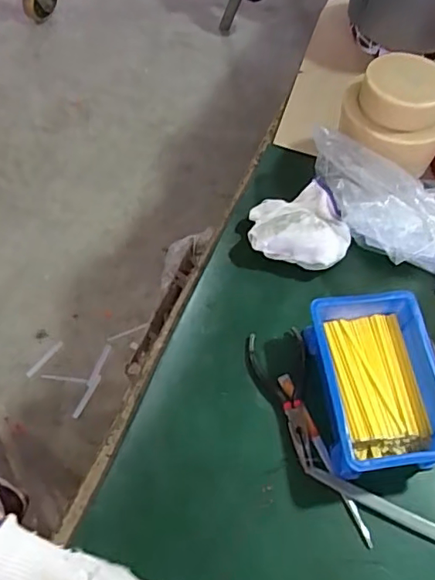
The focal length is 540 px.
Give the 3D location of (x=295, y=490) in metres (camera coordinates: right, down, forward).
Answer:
(0.064, 0.163, 0.443)

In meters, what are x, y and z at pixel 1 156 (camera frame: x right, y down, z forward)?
(-0.741, -0.459, 1.831)

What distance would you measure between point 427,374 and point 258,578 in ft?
0.698

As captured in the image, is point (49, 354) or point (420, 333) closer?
point (420, 333)

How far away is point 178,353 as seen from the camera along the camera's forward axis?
507 millimetres

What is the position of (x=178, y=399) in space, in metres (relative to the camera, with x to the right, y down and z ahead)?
(-0.034, 0.097, 0.482)

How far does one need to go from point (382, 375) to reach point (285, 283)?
0.134m

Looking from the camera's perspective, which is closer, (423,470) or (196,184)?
(423,470)

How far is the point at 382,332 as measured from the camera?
1.619 ft

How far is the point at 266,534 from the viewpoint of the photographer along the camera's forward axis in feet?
1.396

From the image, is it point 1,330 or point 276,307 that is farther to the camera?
point 1,330

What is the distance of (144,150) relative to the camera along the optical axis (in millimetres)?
1723

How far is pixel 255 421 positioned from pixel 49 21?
2.313m

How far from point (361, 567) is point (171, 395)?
8.01 inches

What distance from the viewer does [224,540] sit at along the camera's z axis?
42.1 cm

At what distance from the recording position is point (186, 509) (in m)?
0.433

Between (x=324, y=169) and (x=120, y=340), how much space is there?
0.913 m

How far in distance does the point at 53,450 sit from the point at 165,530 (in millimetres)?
897

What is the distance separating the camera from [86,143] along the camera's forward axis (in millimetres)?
1749

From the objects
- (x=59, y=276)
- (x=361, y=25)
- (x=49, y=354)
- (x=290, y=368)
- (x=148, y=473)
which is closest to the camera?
(x=148, y=473)

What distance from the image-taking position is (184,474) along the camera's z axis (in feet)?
1.465

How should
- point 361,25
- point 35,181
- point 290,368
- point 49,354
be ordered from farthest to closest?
point 35,181
point 49,354
point 361,25
point 290,368

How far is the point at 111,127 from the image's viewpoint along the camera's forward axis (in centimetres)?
173.8
